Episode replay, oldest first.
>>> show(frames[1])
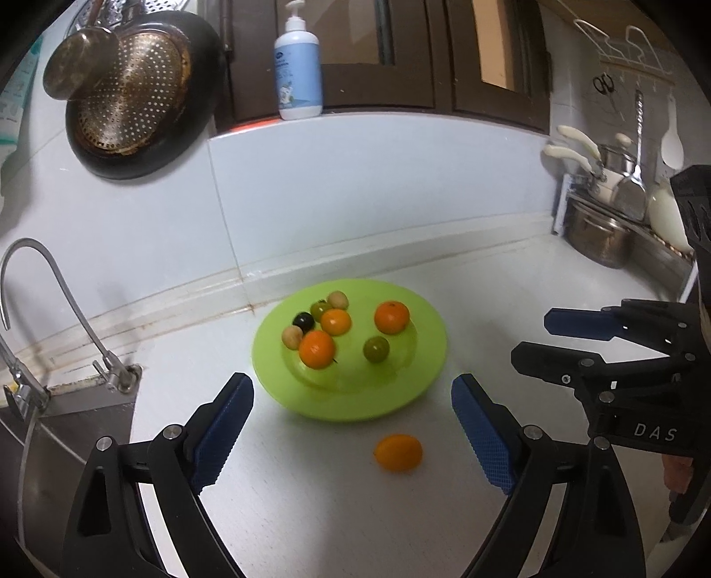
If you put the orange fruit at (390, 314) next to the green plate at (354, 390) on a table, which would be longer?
the green plate
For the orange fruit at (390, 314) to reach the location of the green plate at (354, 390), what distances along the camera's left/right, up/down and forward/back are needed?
left by 4 cm; down by 7 cm; back by 5 cm
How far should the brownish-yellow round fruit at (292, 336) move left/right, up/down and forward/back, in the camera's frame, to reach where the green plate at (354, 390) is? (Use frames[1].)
right by 7 cm; down by 5 cm; back by 4 cm
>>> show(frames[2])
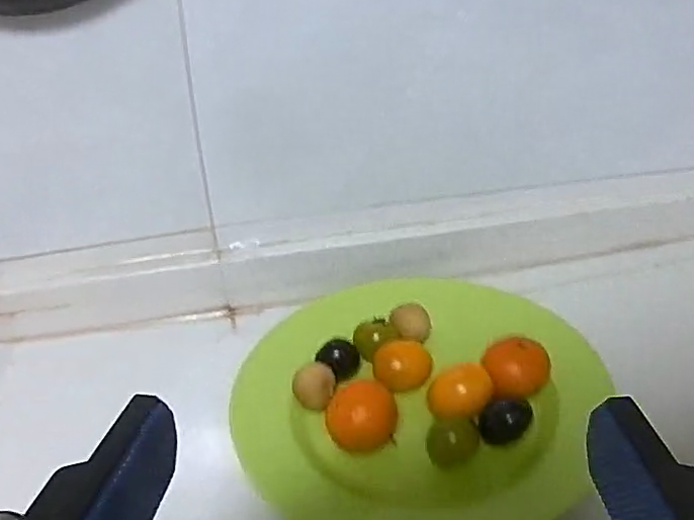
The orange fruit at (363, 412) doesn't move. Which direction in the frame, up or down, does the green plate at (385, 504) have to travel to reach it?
up
